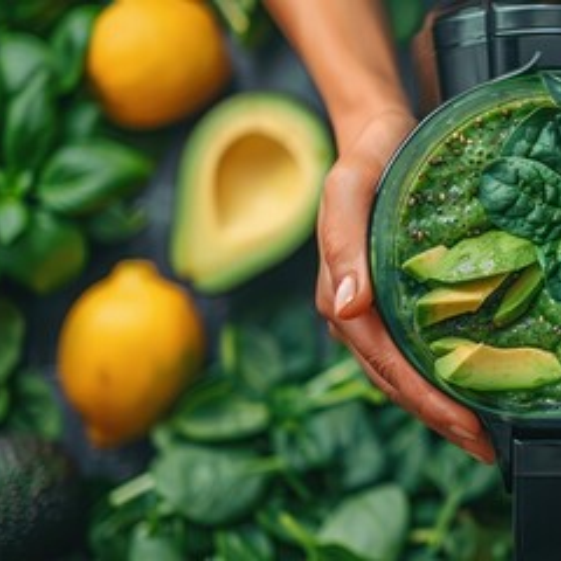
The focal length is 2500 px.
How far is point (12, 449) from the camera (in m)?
1.166
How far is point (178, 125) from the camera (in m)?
1.267
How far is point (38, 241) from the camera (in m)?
1.204
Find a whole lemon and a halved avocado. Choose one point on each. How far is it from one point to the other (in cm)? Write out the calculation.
Whole lemon: at (127, 351), depth ≈ 118.6 cm
Halved avocado: at (246, 190), depth ≈ 122.1 cm
Difference across the image ≈ 9.4 cm
Depth difference = 122.1 - 118.6 = 3.5 cm
Distance = sqrt(difference across the image^2 + depth difference^2) = sqrt(9.4^2 + 3.5^2) = 10.0 cm
